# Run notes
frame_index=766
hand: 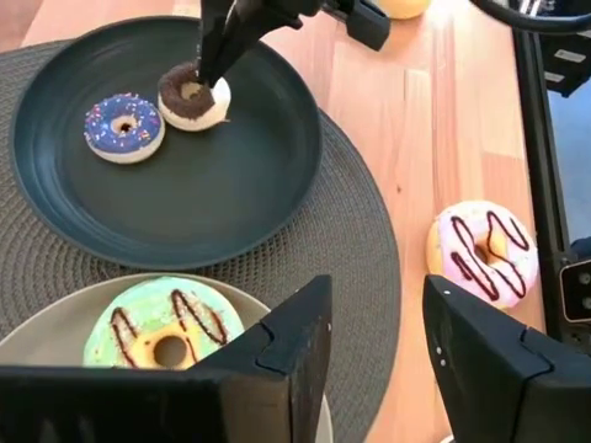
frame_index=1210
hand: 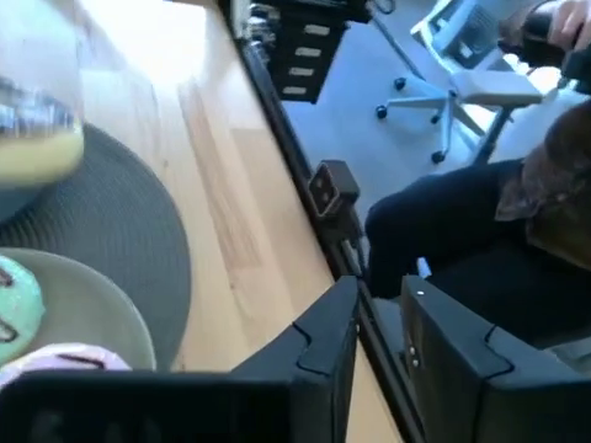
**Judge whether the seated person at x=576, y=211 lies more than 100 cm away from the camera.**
no

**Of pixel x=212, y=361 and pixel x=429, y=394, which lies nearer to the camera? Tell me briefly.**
Pixel x=429, y=394.

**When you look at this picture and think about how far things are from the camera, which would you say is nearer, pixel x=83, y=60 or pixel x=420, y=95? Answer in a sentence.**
That would be pixel x=83, y=60.

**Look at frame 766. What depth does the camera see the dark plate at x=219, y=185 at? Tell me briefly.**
29.1 cm.

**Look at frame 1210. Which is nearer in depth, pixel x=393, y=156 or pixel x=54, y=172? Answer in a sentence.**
Pixel x=54, y=172 is in front.

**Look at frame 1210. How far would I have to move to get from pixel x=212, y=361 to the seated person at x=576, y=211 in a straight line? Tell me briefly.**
About 70.7 cm apart.

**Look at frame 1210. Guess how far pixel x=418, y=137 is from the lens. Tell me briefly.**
Around 233.2 cm.

